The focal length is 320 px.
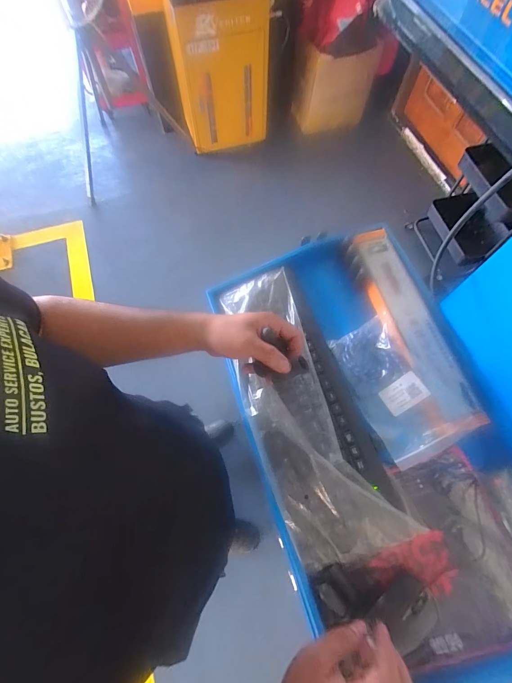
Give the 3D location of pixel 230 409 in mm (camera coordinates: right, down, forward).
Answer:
(-116, 303, 1426)

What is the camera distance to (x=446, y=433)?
42.8cm

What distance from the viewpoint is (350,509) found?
416 mm

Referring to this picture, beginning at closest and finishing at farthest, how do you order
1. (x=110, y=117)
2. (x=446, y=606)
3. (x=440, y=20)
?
(x=440, y=20) < (x=446, y=606) < (x=110, y=117)

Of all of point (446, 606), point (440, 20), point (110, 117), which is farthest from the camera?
point (110, 117)

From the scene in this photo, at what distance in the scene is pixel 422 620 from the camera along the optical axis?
1.224ft

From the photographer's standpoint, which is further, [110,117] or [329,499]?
[110,117]

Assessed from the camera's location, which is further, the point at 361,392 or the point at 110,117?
the point at 110,117

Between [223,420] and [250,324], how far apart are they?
1.114 meters

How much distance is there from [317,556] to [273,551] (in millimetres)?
942

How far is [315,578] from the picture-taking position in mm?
420

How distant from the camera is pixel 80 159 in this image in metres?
2.110

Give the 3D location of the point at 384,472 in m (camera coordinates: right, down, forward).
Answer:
(0.180, 0.185, 0.449)

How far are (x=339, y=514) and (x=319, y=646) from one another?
13.6 cm

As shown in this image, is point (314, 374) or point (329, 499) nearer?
point (329, 499)

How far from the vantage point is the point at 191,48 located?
165.9cm

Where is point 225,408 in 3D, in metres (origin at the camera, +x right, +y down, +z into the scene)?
(-0.139, 0.303, 1.434)

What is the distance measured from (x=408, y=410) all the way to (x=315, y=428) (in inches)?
5.37

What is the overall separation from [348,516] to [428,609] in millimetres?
127

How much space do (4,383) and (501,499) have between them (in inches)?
21.80

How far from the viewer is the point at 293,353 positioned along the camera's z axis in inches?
15.70

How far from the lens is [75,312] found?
1.291 feet

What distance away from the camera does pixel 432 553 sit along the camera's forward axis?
1.340ft
